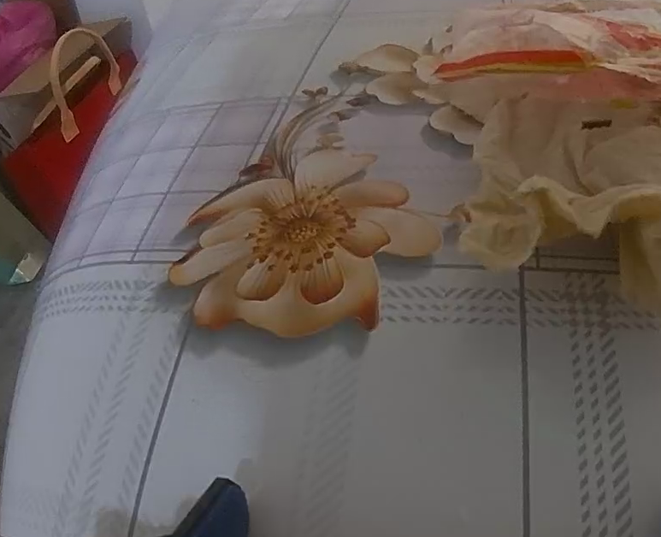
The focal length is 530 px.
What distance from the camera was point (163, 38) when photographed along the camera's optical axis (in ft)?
1.139

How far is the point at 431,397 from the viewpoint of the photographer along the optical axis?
125mm

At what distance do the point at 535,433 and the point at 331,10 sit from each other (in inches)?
11.51

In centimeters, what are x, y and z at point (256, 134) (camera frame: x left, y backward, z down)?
(3.3, -22.0, -5.7)

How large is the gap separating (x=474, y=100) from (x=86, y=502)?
0.200 m

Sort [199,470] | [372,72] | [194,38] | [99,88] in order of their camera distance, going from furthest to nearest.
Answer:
1. [99,88]
2. [194,38]
3. [372,72]
4. [199,470]

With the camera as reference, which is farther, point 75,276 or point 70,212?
point 70,212

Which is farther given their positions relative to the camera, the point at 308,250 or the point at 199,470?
the point at 308,250

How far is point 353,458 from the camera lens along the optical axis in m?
0.119

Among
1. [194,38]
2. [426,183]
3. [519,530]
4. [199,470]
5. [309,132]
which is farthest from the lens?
[194,38]

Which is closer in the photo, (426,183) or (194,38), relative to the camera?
(426,183)

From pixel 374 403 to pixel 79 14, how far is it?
1.295 metres

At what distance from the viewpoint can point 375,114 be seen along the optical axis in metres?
0.215

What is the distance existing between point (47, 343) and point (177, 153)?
98mm

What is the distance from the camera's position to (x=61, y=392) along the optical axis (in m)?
0.152

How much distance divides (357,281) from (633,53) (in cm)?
11.9

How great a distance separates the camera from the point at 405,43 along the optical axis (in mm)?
260

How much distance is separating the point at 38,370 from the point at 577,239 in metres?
0.184

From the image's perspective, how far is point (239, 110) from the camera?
0.239 metres

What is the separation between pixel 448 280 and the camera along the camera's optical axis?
5.84 inches

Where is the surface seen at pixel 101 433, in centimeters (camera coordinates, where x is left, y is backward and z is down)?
(6.9, -13.9, 4.4)

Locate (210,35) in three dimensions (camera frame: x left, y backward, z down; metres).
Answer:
(0.086, -0.323, -0.155)

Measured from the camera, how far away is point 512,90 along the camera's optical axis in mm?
161
